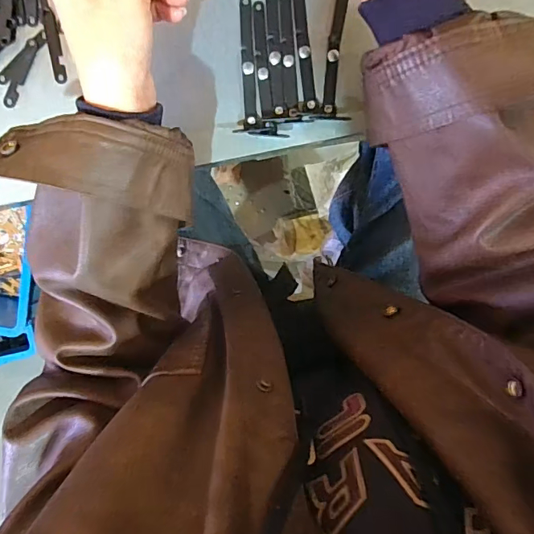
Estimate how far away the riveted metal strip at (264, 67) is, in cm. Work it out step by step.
Edges: (255, 1), (267, 119)
True size ≈ 8.6 cm
Apparent size = sqrt((267 - 255)^2 + (119 - 1)^2) = 119 px
Focal length ≈ 450 px
Depth = focal length * true size / apparent size = 450 * 8.6 / 119 = 32.5 cm
